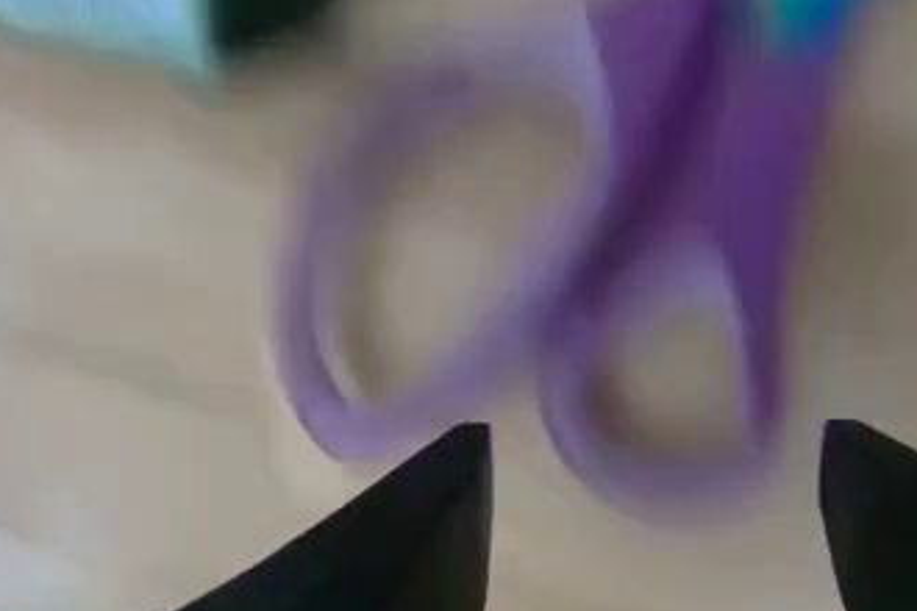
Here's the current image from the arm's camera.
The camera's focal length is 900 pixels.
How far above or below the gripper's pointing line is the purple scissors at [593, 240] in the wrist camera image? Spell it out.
One inch up.
